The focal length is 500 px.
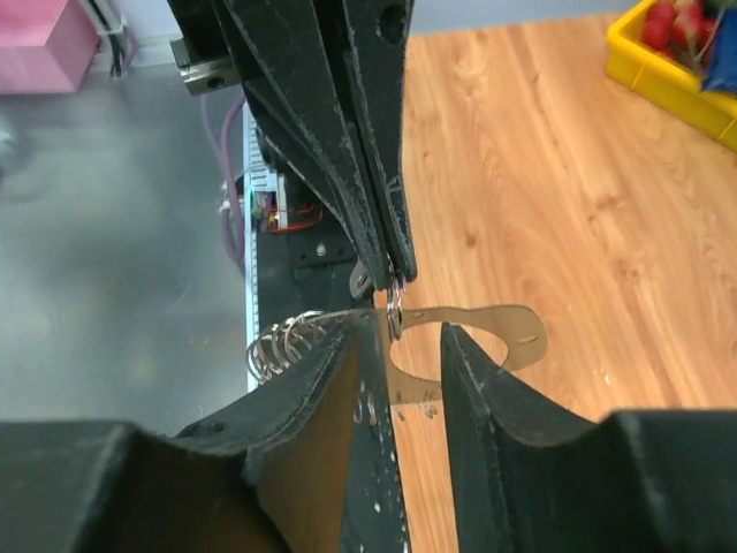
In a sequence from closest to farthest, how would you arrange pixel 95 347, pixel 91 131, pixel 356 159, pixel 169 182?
pixel 356 159 → pixel 95 347 → pixel 169 182 → pixel 91 131

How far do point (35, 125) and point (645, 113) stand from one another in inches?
30.80

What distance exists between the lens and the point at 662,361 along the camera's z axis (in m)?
0.47

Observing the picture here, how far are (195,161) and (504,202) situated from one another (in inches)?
14.75

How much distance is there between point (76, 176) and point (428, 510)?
54.9cm

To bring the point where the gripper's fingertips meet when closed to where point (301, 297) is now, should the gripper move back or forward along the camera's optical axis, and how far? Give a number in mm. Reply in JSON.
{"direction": "forward", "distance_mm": 369}

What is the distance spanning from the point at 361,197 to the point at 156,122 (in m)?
0.60

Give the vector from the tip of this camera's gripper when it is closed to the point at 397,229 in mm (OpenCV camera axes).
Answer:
(5, -31, 0)

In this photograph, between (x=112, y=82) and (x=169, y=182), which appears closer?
(x=169, y=182)

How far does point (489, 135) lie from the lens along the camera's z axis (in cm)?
60.4

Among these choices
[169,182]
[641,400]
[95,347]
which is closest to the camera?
[641,400]

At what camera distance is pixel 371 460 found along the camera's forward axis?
1.456ft

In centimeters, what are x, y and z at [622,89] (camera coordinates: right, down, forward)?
(33.5, -24.7, 62.5)

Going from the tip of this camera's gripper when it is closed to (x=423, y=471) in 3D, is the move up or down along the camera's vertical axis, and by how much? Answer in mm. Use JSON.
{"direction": "down", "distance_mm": 157}

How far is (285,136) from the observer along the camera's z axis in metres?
0.17

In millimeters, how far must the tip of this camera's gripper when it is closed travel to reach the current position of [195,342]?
401

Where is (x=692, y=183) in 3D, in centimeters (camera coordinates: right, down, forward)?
(38.2, -10.9, 55.3)

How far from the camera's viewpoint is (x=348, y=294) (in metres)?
0.52

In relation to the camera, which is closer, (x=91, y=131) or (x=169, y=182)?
(x=169, y=182)

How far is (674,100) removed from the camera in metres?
0.58

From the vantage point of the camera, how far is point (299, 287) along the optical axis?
524mm

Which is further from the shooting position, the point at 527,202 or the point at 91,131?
the point at 91,131

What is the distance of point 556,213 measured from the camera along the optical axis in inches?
21.56

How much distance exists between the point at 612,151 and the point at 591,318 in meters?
0.23

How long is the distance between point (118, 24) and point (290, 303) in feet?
1.54

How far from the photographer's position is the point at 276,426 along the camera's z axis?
74mm

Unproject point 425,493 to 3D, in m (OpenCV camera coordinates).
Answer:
(0.051, 0.190, 0.431)
